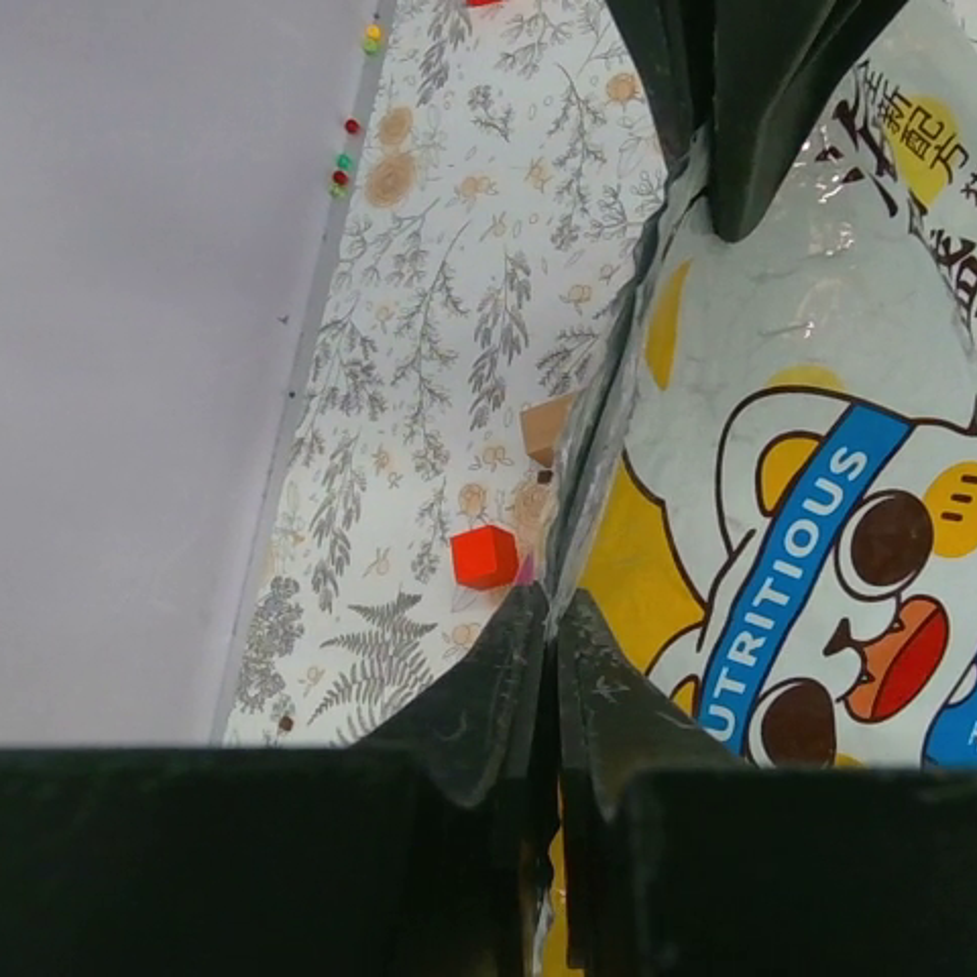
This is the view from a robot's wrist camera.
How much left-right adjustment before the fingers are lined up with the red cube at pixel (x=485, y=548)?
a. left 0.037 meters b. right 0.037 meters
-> a
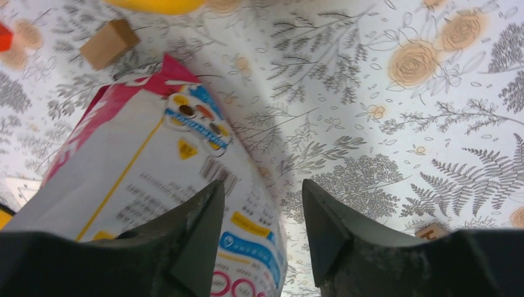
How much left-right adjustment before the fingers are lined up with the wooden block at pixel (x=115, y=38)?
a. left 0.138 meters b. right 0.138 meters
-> a
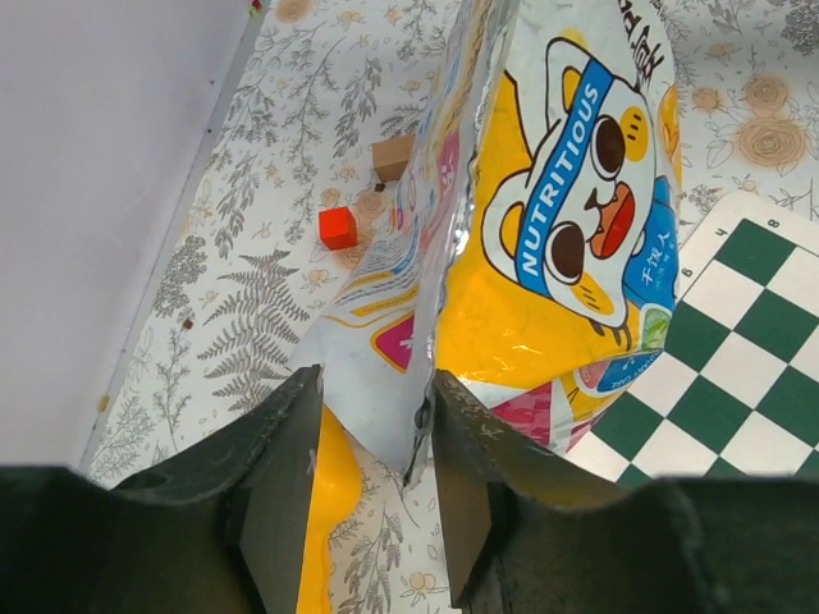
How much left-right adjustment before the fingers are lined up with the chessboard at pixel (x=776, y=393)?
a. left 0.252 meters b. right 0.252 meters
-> b
